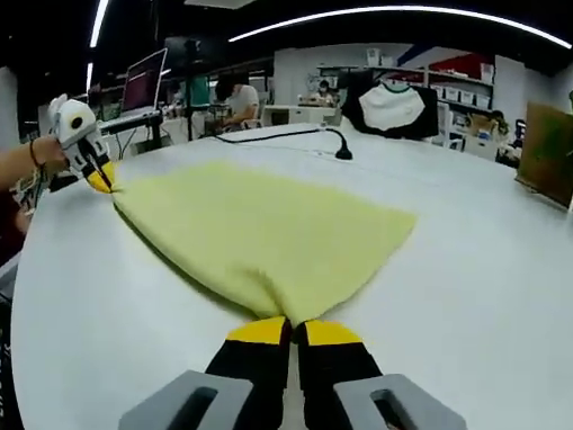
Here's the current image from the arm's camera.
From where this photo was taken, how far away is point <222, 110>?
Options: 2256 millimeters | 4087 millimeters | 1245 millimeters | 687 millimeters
2256 millimeters
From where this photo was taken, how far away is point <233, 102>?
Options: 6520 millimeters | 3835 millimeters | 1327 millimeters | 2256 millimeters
2256 millimeters
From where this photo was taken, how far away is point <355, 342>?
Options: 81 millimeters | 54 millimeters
81 millimeters
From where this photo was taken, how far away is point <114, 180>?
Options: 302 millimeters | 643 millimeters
302 millimeters
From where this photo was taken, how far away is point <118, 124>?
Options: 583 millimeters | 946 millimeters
583 millimeters
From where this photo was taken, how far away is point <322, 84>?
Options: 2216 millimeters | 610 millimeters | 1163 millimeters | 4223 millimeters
4223 millimeters
